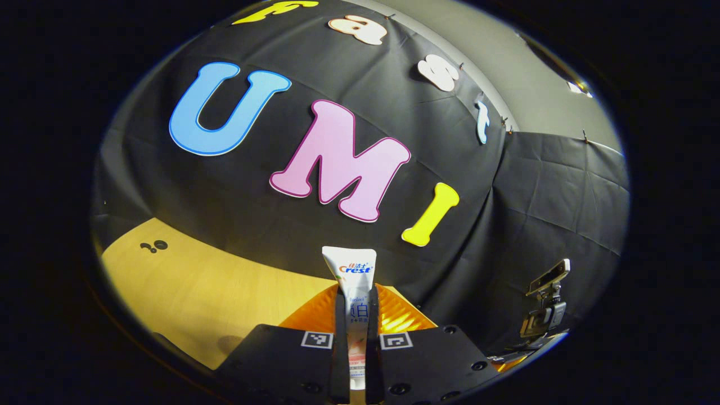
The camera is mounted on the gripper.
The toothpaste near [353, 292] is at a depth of 11.7cm.
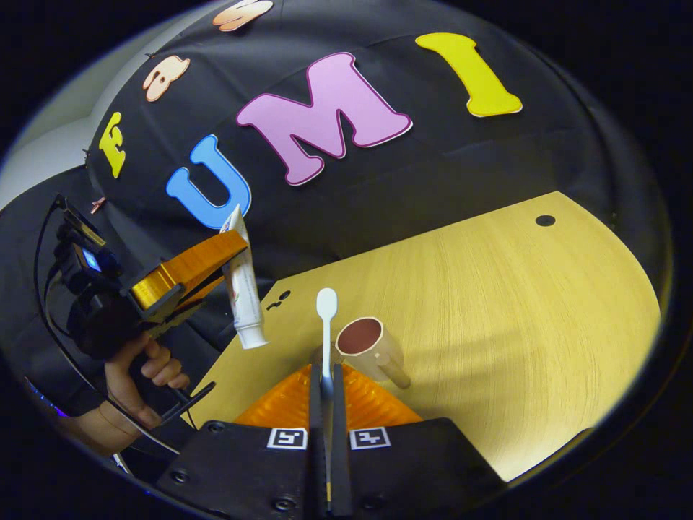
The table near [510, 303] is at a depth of 31.9cm.
